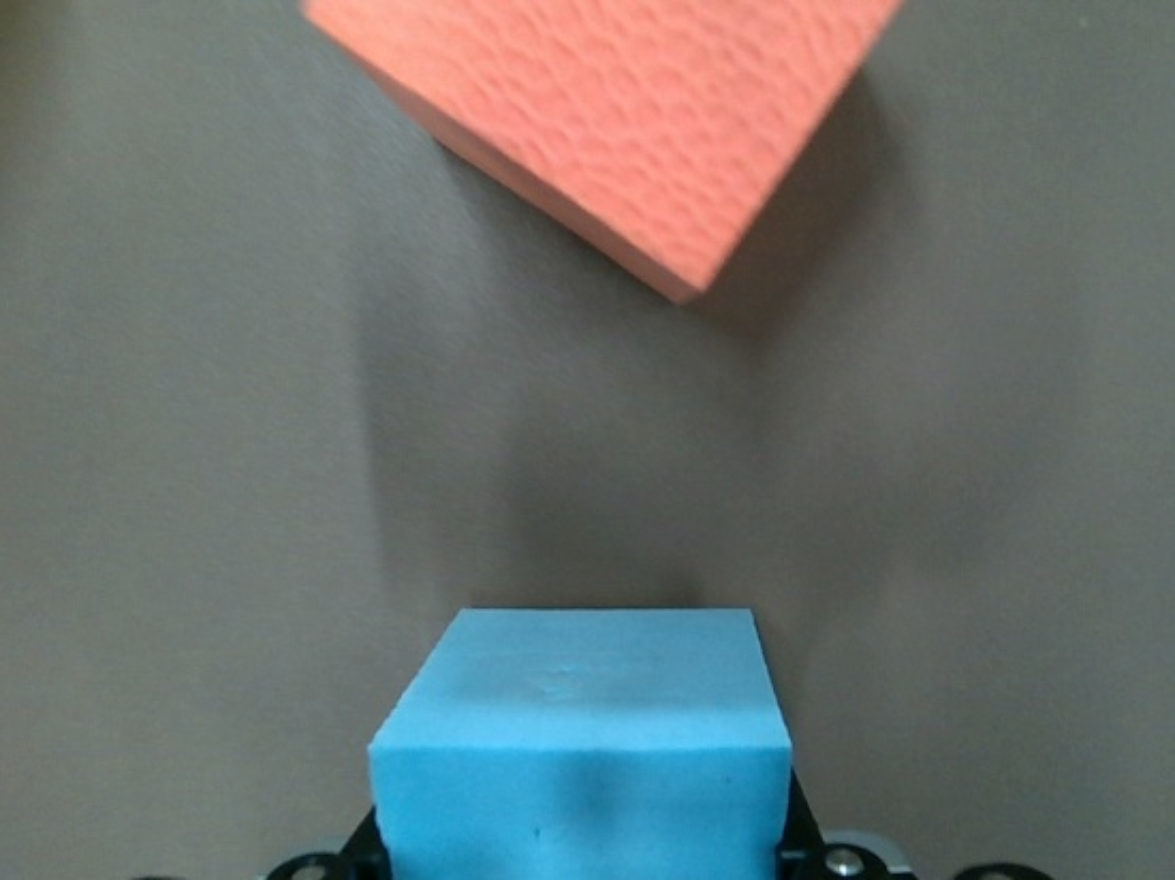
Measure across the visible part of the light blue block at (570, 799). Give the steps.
True size ≈ 5.8 cm
Edges: (374, 799), (787, 799)
Size in the image = 787 − 374 = 413 px
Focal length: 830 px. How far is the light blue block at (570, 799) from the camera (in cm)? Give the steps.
Depth = focal length × true size ÷ size in the image = 830 × 5.8 ÷ 413 = 11.7 cm
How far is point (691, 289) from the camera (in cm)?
11.7
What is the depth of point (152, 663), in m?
0.180
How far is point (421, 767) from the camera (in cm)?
11.4
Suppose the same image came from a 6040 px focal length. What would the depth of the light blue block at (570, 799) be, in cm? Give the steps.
Depth = focal length × true size ÷ size in the image = 6040 × 5.8 ÷ 413 = 84.8 cm
